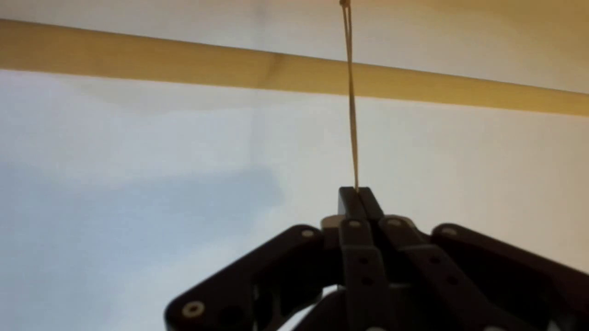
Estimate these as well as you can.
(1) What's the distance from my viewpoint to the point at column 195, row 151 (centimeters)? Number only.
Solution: 20
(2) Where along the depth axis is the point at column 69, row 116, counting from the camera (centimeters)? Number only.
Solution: 18
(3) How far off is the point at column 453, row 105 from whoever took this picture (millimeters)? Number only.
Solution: 314
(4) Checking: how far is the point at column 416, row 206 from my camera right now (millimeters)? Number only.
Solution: 285
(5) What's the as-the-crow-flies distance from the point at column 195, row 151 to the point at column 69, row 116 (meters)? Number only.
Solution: 0.07
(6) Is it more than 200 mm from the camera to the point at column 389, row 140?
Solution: Yes.
